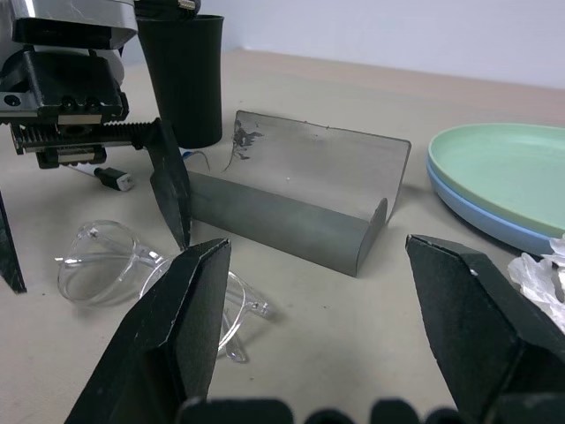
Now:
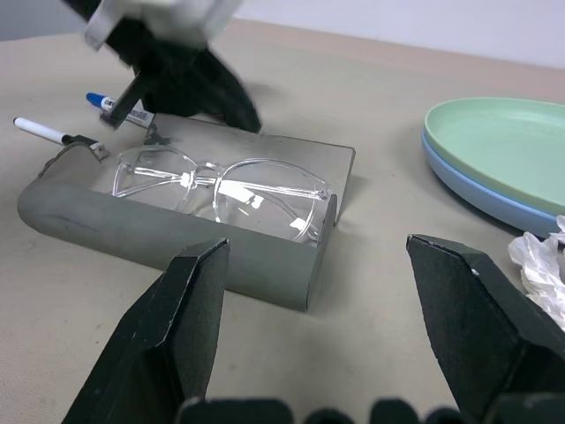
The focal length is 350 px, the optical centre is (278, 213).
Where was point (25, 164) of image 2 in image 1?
[62, 195]
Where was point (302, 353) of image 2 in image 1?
[317, 366]
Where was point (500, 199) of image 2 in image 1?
[500, 221]
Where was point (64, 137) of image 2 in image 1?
[96, 170]
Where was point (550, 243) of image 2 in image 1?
[545, 263]
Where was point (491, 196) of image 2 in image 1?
[491, 219]
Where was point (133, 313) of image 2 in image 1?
on the gripper
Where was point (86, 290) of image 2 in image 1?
[121, 309]
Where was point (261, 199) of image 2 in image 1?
moved
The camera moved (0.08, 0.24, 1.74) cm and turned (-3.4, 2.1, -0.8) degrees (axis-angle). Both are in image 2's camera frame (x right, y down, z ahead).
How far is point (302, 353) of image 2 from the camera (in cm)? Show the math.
In image 1: (317, 366)
Lens distortion: small
With the camera's turn undone = (317, 366) rotated by (3.4, -2.1, 0.8) degrees = (301, 342)
Disparity in y = 342 - 353 = -11 px
Pixels from centre = 342 - 213 = 129 px
Depth = (focal length · move down - pixels from centre · move ahead) / disparity = (350 · 0.24 - 129 · 1.74) / (-11) = (84 - 224.46) / (-11) = -140.46 / (-11) = 12.8 cm
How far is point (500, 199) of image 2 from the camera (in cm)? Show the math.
In image 1: (500, 221)
Lens distortion: small
With the camera's turn undone = (500, 221) rotated by (3.4, -2.1, 0.8) degrees = (482, 203)
Disparity in x = 482 - 500 = -18 px
Pixels from centre = 482 - 278 = 204 px
Depth = (focal length · move right - pixels from centre · move ahead) / disparity = (350 · 0.08 - 204 · 1.74) / (-18) = (28 - 354.96) / (-18) = -326.96 / (-18) = 18.2 cm
